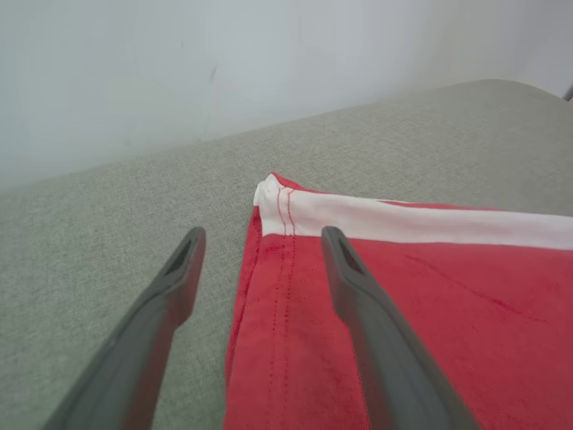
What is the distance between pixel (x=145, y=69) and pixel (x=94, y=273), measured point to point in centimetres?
30.7 centimeters

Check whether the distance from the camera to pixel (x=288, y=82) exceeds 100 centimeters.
no

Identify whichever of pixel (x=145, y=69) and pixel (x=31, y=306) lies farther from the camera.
pixel (x=145, y=69)

